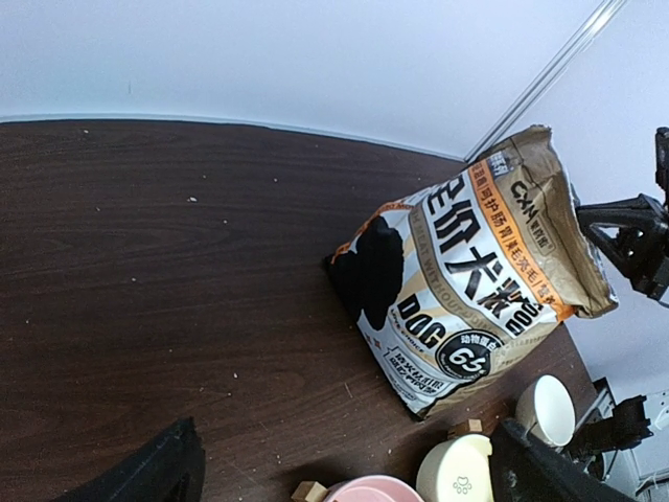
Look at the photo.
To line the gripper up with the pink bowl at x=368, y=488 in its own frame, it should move 2 centimeters right and 24 centimeters down.
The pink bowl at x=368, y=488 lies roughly 27 centimeters from the fingertips.
